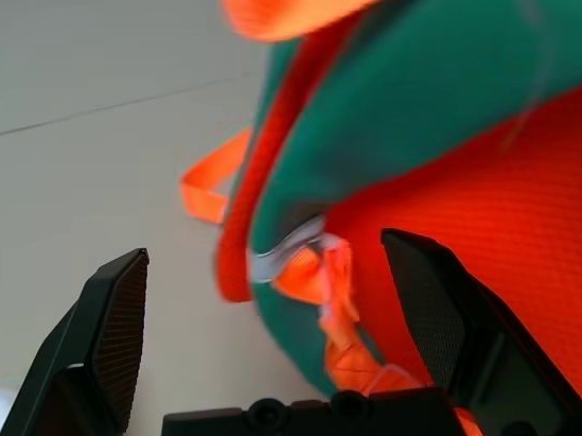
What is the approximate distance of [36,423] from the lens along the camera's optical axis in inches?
2.71

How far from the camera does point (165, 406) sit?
258 millimetres

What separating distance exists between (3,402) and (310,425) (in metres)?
0.286

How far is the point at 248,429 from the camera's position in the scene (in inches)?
2.40

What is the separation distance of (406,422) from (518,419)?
0.032 m

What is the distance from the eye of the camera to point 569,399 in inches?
2.78

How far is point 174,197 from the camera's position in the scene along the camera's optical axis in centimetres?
35.5

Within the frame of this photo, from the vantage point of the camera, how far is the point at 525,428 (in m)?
0.074

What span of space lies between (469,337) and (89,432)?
0.273 feet

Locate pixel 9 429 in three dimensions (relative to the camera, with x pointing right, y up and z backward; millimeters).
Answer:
(-49, -37, -68)

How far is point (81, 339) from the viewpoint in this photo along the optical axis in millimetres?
85

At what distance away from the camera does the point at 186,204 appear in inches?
13.65

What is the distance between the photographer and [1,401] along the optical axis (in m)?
0.256

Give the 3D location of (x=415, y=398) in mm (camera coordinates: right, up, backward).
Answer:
(20, -29, -67)

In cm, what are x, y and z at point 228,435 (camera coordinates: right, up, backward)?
(-0.9, -3.2, -6.0)
